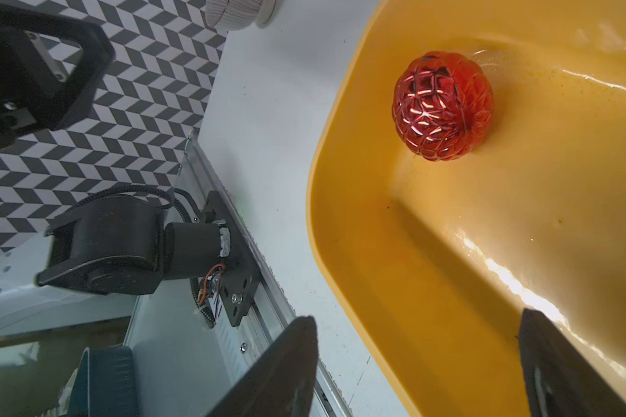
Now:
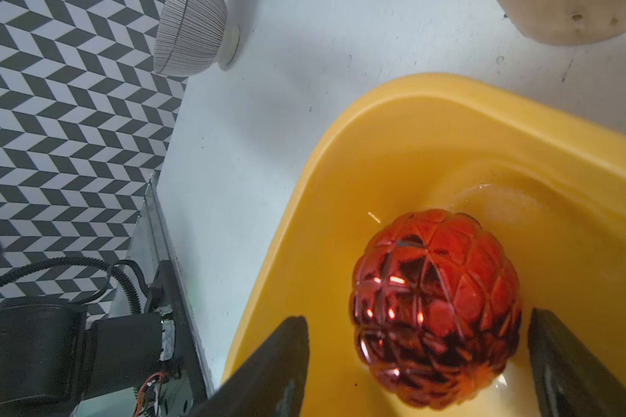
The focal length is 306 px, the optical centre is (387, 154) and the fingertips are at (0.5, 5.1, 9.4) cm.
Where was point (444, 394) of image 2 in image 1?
[449, 149]
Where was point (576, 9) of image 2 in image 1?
out of view
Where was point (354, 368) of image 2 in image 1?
[387, 194]
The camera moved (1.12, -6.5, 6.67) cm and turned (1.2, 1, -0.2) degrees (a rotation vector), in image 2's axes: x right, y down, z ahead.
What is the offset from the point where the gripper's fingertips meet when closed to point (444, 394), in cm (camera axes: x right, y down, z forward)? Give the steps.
Same point in image 1: (449, 149)
Lens distortion: small
With the camera's turn undone = (449, 149) rotated by (-1.2, -1, 0.2) degrees = (443, 156)
Shift in y = 156 - 394 = -238 px
Pixels from centre = 156 - 154 = 2 px
Depth = (focal length × move down - pixels from centre × move ahead) / shift = (306 × (-6.5) - 2 × 6.67) / (-238) = (-1989 - 13.34) / (-238) = -2002.34 / (-238) = 8.4 cm
Right of the camera ≈ 1.5 cm
Down from the camera ≈ 6.1 cm
Offset = (right, down, depth) - fingertips = (1.5, 6.1, 8.4) - (0.5, 5.1, 9.4) = (1.0, 1.0, -1.0) cm
If I closed now, would that point be between the fingertips? yes
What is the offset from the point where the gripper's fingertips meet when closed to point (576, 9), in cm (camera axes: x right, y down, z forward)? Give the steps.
Same point in image 1: out of view, so can't triangulate
Depth ≈ 9.8 cm
Right of the camera ≈ 6.0 cm
Down from the camera ≈ -4.3 cm
Offset = (right, down, depth) - fingertips = (6.0, -4.3, 9.8) - (0.5, 5.1, 9.4) = (5.5, -9.4, 0.4) cm
If I closed now, would that point be between the fingertips? no
